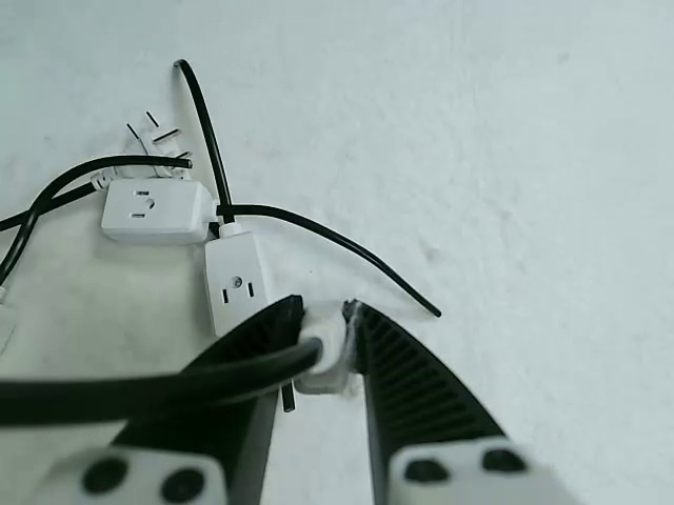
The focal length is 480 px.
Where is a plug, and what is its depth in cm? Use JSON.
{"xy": [235, 278], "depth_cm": 22.0}
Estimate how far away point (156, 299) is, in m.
0.238
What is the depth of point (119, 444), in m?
0.079
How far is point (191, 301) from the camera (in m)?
0.237
